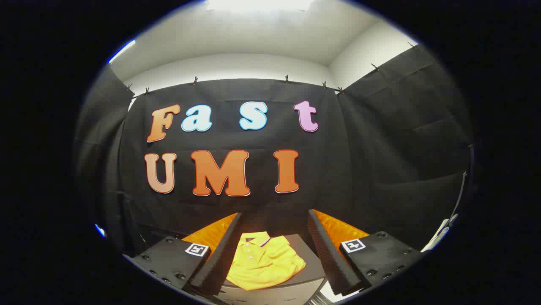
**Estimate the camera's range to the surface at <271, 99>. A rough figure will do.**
About 105cm from the camera.

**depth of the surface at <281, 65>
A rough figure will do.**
Close to 159cm.

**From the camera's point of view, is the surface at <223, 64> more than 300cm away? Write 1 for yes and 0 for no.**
0

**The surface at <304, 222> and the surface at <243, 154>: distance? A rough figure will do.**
roughly 67cm

